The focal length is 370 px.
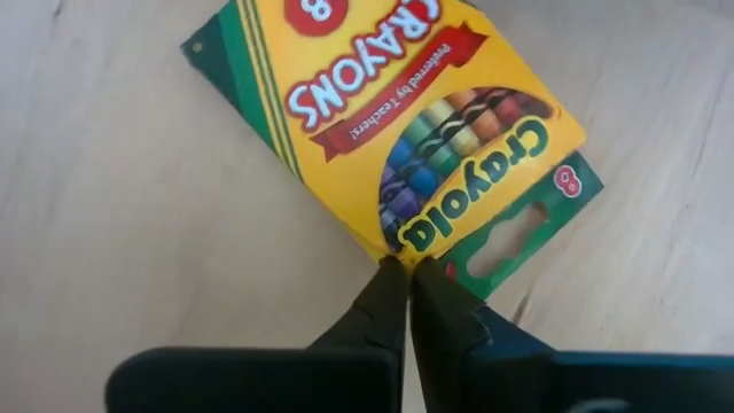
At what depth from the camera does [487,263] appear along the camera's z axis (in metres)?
0.112

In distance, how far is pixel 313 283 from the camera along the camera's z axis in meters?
0.113

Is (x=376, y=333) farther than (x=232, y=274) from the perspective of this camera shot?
No

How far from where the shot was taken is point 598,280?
12.0cm

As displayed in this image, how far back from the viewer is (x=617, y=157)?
0.398 ft

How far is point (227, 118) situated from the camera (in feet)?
0.369

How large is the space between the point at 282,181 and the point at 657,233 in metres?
0.123

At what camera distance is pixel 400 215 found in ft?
0.327

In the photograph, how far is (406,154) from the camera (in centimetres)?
9.8

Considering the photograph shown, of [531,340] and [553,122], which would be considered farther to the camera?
[553,122]

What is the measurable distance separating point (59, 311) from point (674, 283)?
193 mm

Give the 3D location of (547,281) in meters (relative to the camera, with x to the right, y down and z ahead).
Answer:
(0.057, 0.023, 0.119)

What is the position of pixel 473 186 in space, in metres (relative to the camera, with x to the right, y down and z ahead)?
(0.027, -0.006, 0.099)

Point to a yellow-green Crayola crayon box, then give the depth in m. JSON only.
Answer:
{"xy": [424, 127], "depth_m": 0.098}

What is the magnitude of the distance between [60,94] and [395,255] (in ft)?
0.360

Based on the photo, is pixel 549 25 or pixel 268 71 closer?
pixel 268 71

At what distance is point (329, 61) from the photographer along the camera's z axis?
0.098 metres

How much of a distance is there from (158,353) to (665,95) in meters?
0.157
